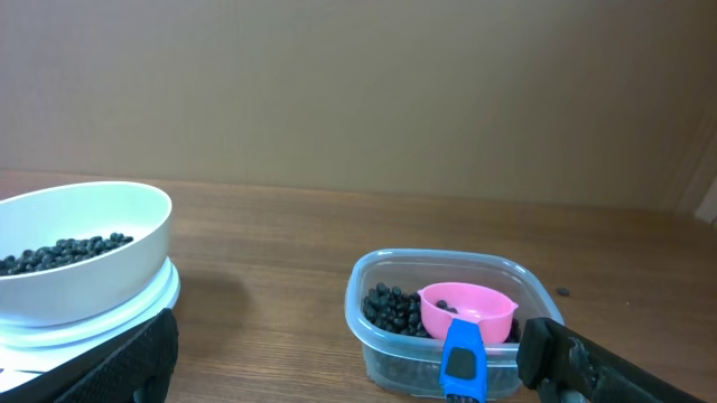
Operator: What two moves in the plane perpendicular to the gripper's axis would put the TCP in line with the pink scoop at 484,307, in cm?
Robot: Move 11.3 cm to the right and 14.7 cm down.
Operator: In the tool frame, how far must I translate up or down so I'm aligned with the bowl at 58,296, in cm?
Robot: In the end effector's frame, the vertical correction needed to align with the bowl at 58,296 is 9.7 cm down.
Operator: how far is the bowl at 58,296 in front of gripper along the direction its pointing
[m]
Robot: 0.132 m forward.
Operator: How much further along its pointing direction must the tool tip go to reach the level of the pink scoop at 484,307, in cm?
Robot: Approximately 18.1 cm.
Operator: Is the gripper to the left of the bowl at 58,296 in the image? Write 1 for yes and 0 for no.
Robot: 0
